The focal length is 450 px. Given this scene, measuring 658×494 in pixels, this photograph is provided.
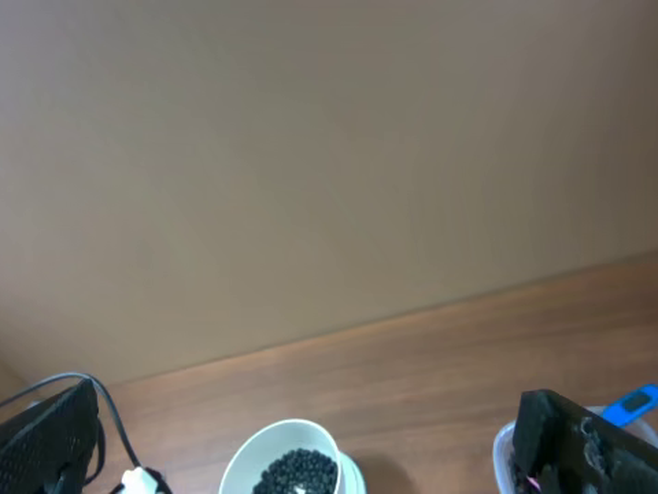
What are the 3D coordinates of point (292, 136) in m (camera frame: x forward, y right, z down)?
(0.650, -0.054, -0.162)

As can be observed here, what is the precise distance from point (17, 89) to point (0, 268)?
38.3 centimetres

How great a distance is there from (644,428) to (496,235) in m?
0.338

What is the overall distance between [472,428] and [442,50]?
0.503m

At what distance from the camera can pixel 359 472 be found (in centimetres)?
60.0

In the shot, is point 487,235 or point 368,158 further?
point 487,235

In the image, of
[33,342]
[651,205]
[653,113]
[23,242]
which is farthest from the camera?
[33,342]

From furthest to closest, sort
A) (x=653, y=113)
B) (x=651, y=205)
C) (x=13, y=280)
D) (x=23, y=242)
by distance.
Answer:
(x=13, y=280), (x=23, y=242), (x=651, y=205), (x=653, y=113)

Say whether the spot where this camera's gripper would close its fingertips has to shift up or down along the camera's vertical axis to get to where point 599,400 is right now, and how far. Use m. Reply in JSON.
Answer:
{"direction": "down", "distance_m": 0.160}

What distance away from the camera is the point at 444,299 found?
2.659ft

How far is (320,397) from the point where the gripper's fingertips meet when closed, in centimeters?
69.4

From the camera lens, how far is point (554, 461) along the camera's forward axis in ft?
0.284

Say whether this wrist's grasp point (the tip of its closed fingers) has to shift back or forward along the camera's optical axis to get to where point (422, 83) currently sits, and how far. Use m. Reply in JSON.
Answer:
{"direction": "forward", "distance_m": 0.503}

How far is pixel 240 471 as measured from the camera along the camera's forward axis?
0.595 meters

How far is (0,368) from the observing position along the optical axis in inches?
38.68

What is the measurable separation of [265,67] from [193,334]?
0.555 m

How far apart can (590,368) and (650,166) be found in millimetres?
300

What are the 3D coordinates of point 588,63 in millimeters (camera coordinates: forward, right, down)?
(573, 330, -233)

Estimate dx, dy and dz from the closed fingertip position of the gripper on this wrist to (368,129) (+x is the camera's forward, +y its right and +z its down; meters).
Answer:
(0.543, 0.059, -0.202)

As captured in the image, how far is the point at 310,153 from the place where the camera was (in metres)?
0.663

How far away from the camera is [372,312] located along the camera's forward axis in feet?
2.754

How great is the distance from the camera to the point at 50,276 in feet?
2.744

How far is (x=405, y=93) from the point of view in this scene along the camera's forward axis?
0.607 metres

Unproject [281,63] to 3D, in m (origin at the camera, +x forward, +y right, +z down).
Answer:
(0.592, -0.064, -0.246)

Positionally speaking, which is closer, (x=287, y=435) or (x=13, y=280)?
(x=287, y=435)

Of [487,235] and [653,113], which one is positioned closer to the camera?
[653,113]

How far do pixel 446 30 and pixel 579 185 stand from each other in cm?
30.8
